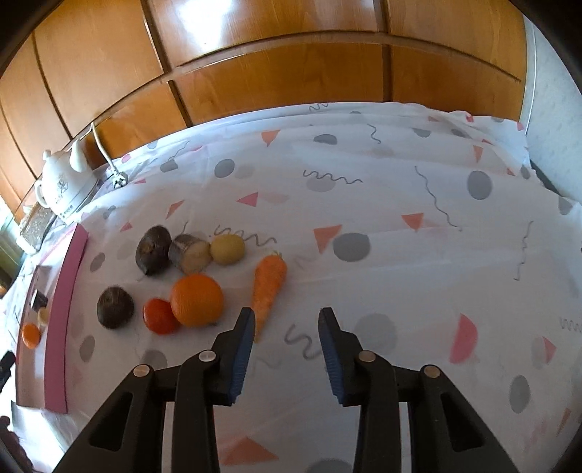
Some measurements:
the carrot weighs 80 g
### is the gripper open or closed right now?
the gripper is open.

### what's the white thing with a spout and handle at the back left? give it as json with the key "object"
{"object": "teapot"}

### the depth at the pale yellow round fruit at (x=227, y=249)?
6.9 inches

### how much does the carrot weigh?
the carrot weighs 80 g.

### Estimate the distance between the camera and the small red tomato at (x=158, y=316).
5.5 inches

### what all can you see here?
there's a carrot, several round fruits or veggies in orange, red, yellow and dark colours, a white pot, a pink-edged tray with small items, a patterned tablecloth and a black gripper.

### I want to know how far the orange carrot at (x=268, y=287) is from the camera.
6.0 inches

